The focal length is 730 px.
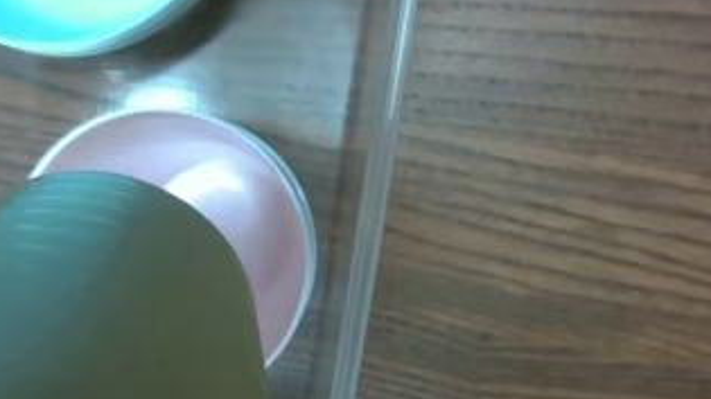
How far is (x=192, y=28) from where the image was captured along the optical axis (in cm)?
28.0

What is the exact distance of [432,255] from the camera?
0.933 ft

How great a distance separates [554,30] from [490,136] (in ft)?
0.142

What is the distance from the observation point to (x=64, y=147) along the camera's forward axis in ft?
0.883

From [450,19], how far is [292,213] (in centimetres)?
9.2

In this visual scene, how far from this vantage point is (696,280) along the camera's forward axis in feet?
0.937

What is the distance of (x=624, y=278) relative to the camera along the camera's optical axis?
28.5 cm

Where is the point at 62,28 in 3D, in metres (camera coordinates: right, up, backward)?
(-0.098, 0.057, -0.241)

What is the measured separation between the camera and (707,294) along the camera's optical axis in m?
0.286

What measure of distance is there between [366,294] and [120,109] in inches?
5.42

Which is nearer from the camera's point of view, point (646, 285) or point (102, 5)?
point (102, 5)

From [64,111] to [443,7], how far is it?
0.150m

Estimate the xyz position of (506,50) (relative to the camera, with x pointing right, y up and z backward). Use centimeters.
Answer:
(5.4, 5.4, -28.2)

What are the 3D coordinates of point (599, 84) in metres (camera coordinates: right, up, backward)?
(0.087, 0.041, -0.282)

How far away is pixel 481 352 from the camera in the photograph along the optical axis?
286mm

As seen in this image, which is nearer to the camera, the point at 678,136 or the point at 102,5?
the point at 102,5

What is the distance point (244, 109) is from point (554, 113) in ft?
0.376

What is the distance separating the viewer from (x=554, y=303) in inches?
11.24

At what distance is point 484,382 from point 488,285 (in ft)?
0.125

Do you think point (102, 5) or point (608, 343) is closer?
point (102, 5)

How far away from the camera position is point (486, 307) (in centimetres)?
28.5
